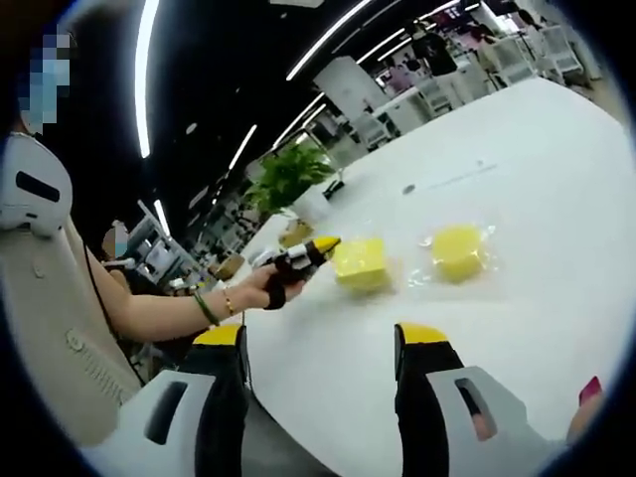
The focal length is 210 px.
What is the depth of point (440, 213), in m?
0.361
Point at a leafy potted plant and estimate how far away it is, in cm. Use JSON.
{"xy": [292, 171], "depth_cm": 77.6}
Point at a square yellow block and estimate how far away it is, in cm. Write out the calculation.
Location: (359, 260)
Endpoints: (335, 270), (386, 260)
Apparent span = √((386 - 335)² + (270 - 260)²) = 52 px
True span ≈ 8.6 cm
Depth = focal length · true span / apparent span = 210 · 8.6 / 52 = 34.7 cm
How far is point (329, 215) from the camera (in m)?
0.841
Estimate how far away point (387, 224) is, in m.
0.482
